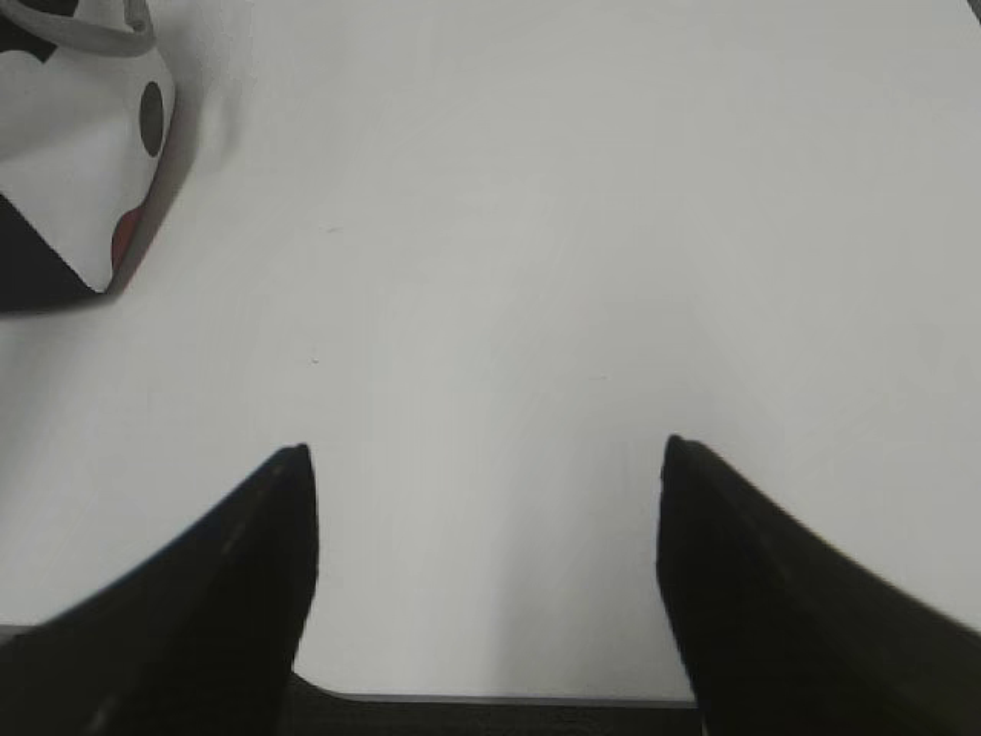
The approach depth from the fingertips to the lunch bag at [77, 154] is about 33.9 centimeters.
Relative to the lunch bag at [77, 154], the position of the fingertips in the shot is lower.
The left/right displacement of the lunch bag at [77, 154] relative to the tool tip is 22.4 centimeters left.
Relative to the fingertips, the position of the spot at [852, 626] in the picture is lower.
